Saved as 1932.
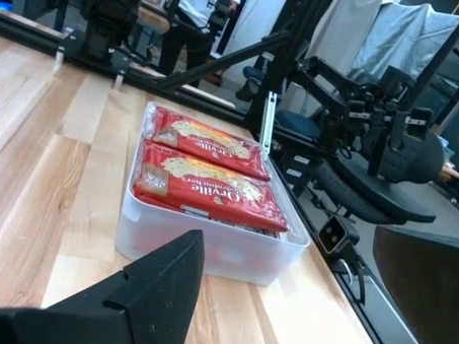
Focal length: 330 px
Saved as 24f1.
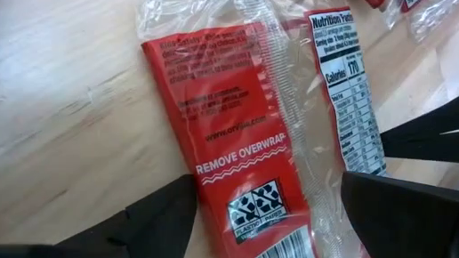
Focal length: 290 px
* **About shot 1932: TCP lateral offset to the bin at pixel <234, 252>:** left: 1.3 inches
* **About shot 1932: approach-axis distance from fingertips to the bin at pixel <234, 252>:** 7.1 inches
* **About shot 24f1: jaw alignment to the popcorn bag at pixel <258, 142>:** left: 0.1 inches / up: 0.7 inches
